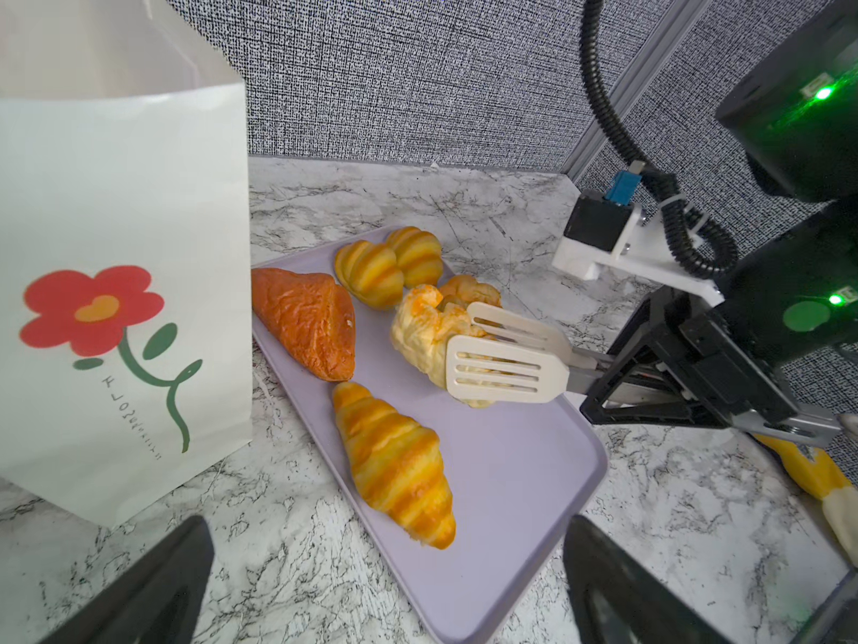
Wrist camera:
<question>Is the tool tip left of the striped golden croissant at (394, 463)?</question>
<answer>Yes.</answer>
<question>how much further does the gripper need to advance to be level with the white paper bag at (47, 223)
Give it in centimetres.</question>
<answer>3.2</answer>
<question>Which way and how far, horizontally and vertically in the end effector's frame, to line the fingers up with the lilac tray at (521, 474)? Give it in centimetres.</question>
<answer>right 14.0, down 19.3</answer>
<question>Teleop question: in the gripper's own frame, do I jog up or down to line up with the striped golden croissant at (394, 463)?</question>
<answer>down</answer>
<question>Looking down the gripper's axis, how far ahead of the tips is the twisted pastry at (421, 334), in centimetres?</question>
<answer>19.6</answer>
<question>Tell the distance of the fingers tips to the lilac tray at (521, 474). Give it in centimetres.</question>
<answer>31.0</answer>
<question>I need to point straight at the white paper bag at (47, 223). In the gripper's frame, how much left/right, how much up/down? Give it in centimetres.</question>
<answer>left 8.4, up 7.0</answer>
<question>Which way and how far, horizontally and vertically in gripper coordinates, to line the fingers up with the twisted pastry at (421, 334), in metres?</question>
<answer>right 0.034, down 0.045</answer>
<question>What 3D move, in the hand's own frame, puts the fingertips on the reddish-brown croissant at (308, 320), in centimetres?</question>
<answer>left 6.7, down 5.5, forward 24.4</answer>
